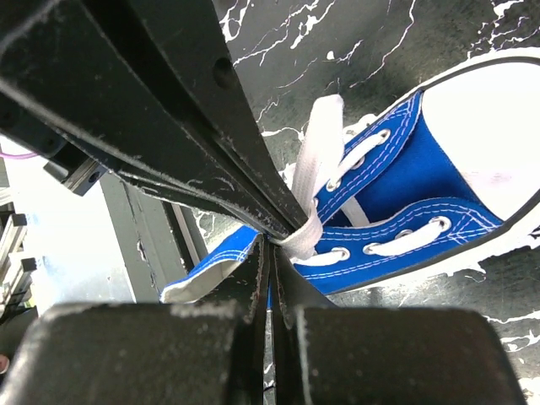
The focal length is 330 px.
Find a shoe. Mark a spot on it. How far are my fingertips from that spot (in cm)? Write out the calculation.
Where the fingertips would meet: pixel (269, 249), depth ~ 14.9 cm
Shoe: pixel (423, 193), depth ~ 15.3 cm
Ahead = object depth - fingertip depth = 15.3 - 14.9 = 0.4 cm
Right of the fingertips ~ 7.2 cm
Down from the fingertips ~ -2.5 cm
Total distance = sqrt(ahead**2 + right**2 + down**2) = sqrt(0.4**2 + 7.2**2 + (-2.5)**2) = 7.6 cm
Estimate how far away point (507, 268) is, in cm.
16.9
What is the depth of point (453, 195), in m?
0.146
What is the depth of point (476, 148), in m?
0.138
